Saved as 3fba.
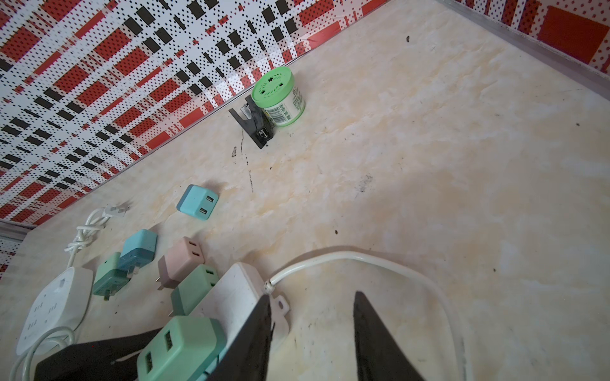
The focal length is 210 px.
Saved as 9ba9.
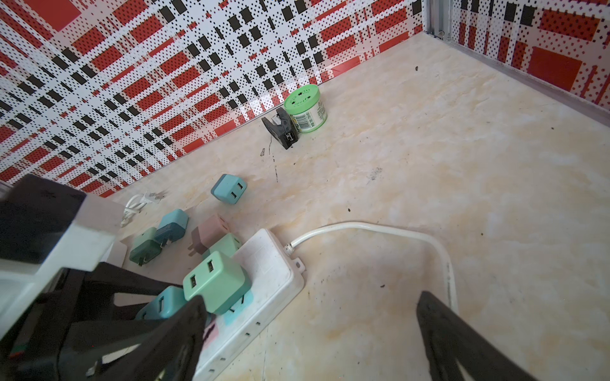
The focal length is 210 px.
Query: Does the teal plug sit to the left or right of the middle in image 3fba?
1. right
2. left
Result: 2
